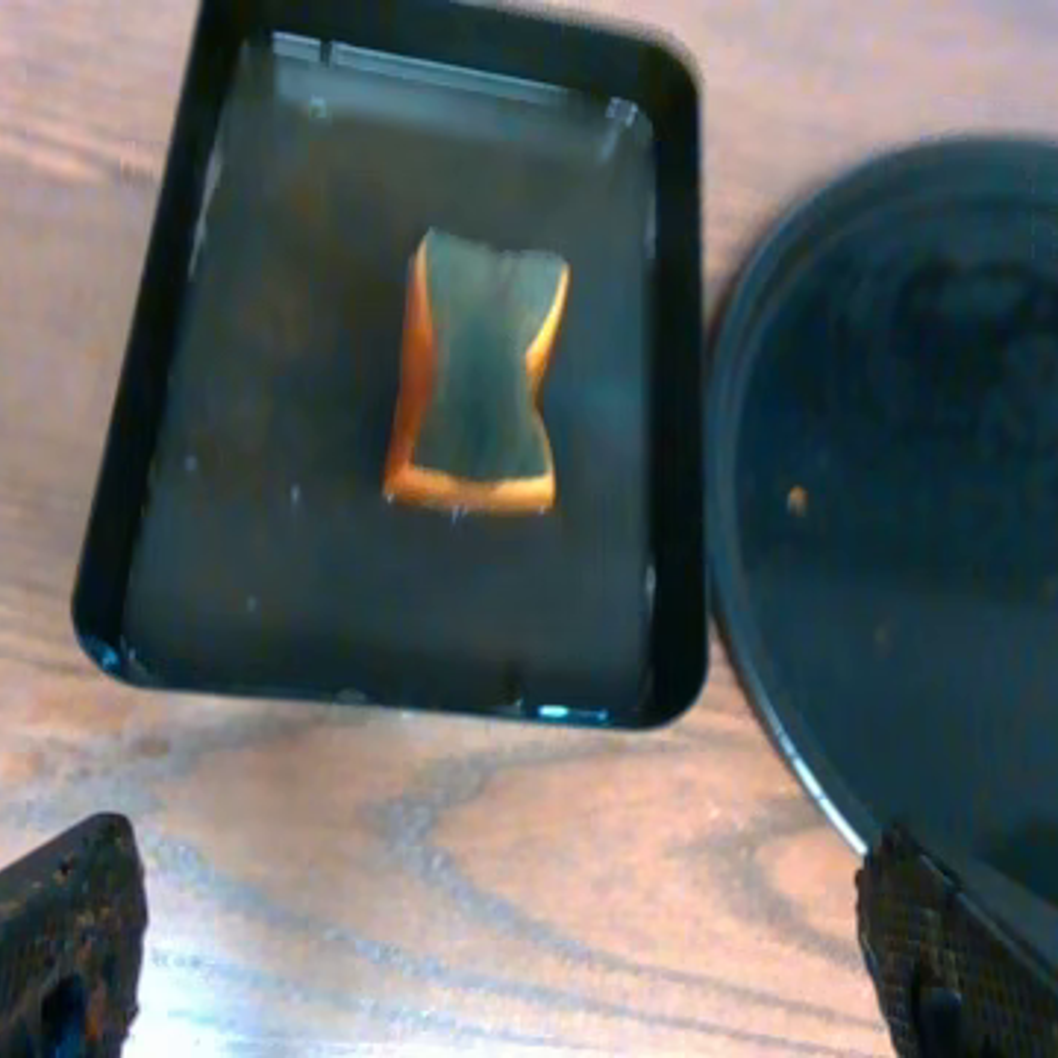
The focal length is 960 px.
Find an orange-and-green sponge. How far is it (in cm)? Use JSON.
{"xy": [483, 368], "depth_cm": 31.5}
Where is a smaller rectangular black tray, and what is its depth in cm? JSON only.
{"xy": [160, 442], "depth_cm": 31.5}
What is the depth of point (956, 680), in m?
0.349
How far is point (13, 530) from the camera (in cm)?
30.2
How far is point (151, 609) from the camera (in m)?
0.299
